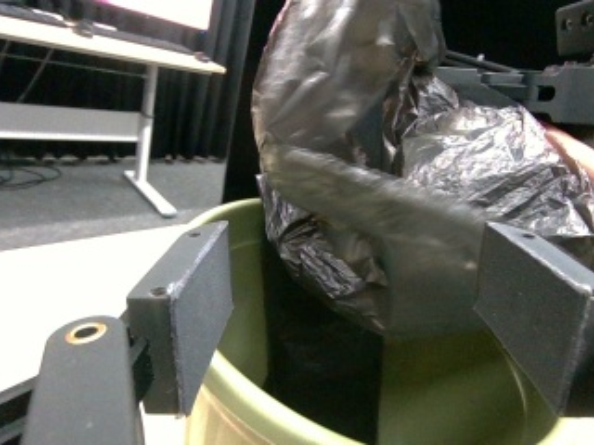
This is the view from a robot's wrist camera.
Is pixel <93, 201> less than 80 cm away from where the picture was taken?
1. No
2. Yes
1

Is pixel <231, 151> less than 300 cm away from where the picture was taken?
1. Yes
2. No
1

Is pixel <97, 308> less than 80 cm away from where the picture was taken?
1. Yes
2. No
1

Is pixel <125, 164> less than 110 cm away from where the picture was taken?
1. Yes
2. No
2

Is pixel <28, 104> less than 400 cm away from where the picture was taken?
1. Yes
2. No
1

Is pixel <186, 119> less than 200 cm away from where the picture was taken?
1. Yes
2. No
2

